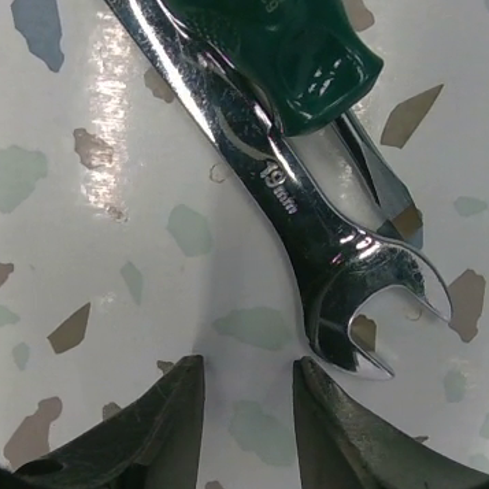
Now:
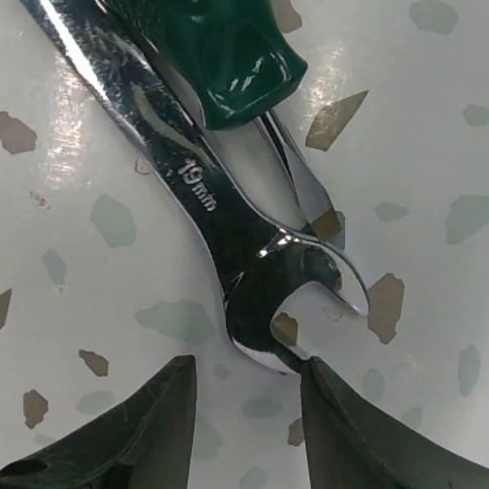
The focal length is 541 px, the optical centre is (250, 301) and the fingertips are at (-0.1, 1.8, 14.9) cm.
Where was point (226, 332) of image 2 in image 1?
[305, 337]
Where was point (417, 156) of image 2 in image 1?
out of view
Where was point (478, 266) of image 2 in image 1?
out of view
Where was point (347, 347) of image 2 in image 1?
[427, 348]
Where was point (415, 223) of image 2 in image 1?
out of view
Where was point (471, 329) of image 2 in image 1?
out of view
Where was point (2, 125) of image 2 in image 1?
[80, 141]
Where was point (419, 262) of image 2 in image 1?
out of view
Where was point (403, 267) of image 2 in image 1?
[484, 262]
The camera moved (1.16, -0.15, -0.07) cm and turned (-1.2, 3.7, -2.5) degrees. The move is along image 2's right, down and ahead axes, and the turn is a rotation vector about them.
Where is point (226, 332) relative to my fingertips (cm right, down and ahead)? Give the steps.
Match in image 1: (305, 337)
Lens distortion: small
Without the rotation = (305, 337) rotated by (1.2, -3.7, 2.5) degrees = (268, 327)
Shift in x = 268 − 226 = 42 px
Pixels from centre = 268 − 250 = 18 px
Depth = (focal length × move right − pixels from centre × move ahead) / shift = (541 × 1.16 − 18 × (-0.07)) / 42 = (627.56 − (-1.26)) / 42 = 628.82 / 42 = 15.0 cm
Right of the camera = (x − centre x) × depth / focal length = (226 − 250) × 15.0 / 541 = -0.7 cm
Down from the camera = (y − centre y) × depth / focal length = (332 − 301) × 15.0 / 541 = 0.9 cm
Offset = (right, down, depth) − fingertips = (-0.7, 0.9, 15.0) − (-0.1, 1.8, 14.9) = (-0.6, -0.9, 0.1) cm
Between the fingers? maybe
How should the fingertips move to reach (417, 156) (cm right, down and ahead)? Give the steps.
Match in image 1: out of view, so can't triangulate
Estimated depth ≈ 13.7 cm
Right of the camera = (x − centre x) × depth / focal length = (417 − 250) × 13.7 / 541 = 4.2 cm
Down from the camera = (y − centre y) × depth / focal length = (156 − 301) × 13.7 / 541 = -3.7 cm
Offset = (right, down, depth) − fingertips = (4.2, -3.7, 13.7) − (-0.1, 1.8, 14.9) = (4.3, -5.5, -1.2) cm
Between the fingers? no
